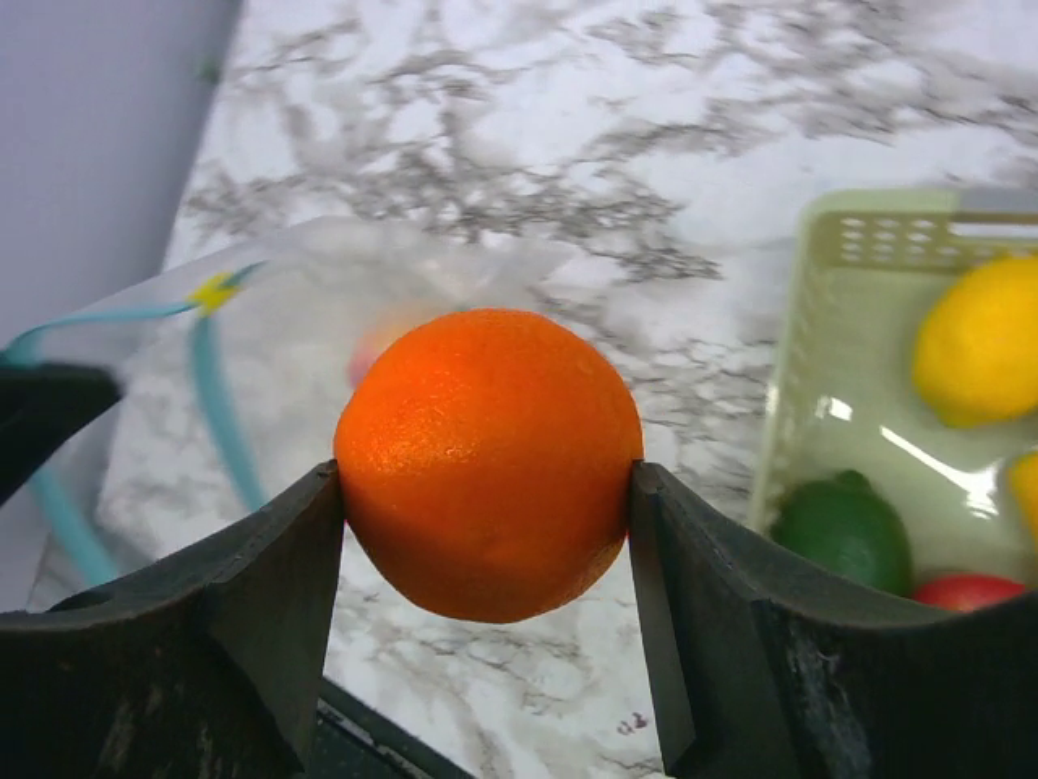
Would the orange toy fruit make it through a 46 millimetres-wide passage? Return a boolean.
false
